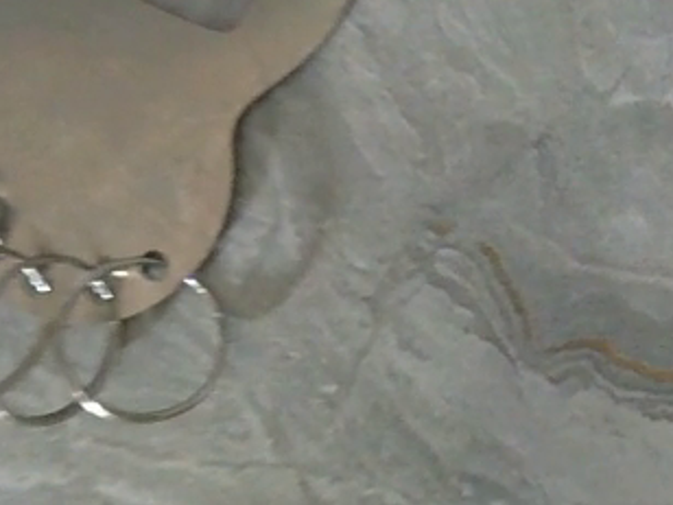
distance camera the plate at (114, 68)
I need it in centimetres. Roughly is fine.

The camera is 12 cm from the plate at (114, 68).

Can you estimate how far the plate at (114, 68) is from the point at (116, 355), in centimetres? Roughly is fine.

Approximately 4 cm.

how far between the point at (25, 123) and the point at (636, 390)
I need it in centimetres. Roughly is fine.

About 9 cm, straight-line.

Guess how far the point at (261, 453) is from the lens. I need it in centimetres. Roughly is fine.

12 cm, roughly.

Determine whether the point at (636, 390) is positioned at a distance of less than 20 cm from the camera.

Yes.

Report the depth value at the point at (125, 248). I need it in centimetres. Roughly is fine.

Somewhere near 12 cm.

